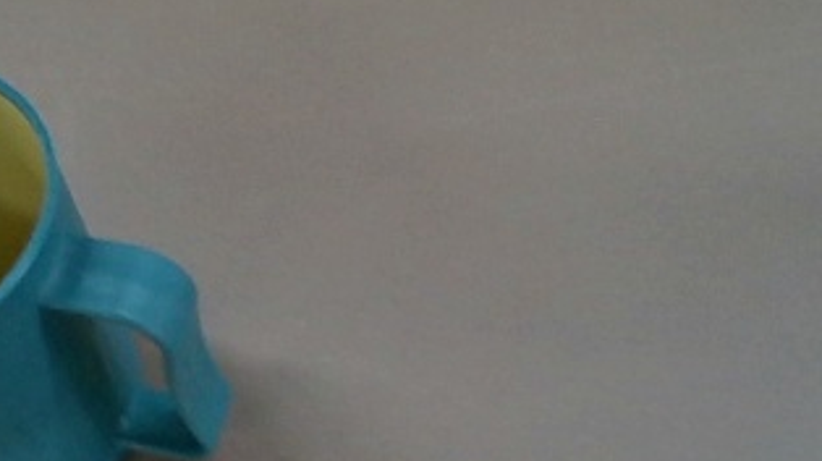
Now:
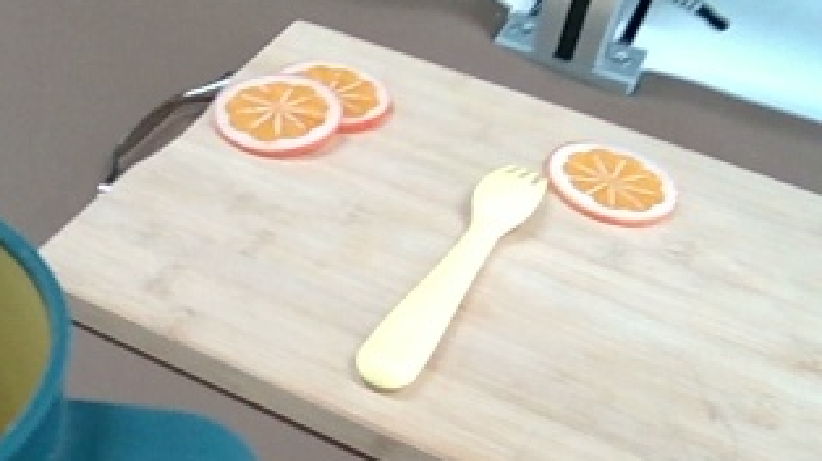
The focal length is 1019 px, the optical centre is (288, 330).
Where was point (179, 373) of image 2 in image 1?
out of view
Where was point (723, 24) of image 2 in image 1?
out of view
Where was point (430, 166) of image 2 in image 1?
out of view
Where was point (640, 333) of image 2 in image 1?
out of view
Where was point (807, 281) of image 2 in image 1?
out of view
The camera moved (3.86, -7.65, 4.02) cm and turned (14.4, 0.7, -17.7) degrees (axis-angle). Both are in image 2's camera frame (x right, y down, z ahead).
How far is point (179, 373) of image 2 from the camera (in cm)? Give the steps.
Match in image 1: out of view, so can't triangulate
Depth: about 38.0 cm
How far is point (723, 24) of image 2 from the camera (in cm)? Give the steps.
Match in image 1: out of view, so can't triangulate
Depth: about 63.5 cm
